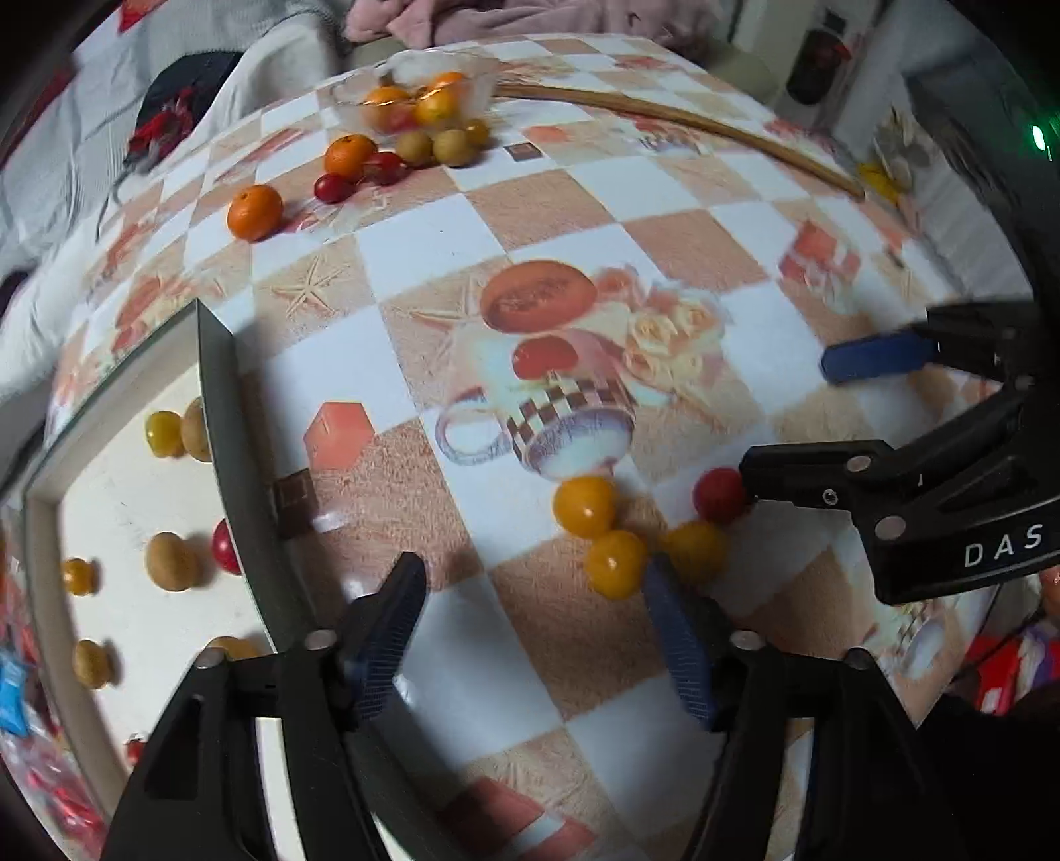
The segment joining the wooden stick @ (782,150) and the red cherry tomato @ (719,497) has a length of 33.1 centimeters.
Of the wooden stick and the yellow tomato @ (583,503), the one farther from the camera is the wooden stick.
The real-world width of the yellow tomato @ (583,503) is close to 2.0 centimeters.
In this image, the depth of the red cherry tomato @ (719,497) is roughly 13.4 centimeters.
